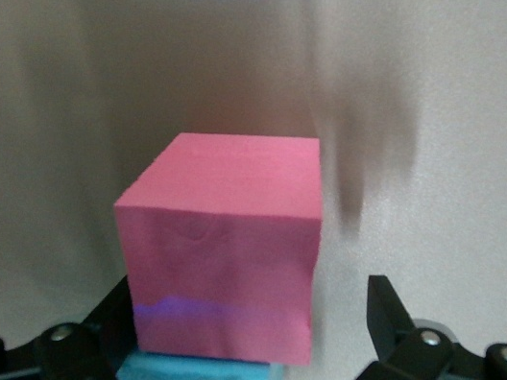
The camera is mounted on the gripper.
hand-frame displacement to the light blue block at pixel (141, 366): 0.037 m left, 0.006 m down and 0.041 m back
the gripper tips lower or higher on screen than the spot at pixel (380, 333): higher
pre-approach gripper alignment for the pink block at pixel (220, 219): 0.007 m left and 0.049 m up
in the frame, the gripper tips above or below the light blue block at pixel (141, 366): above
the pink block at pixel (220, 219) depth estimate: 0.103 m
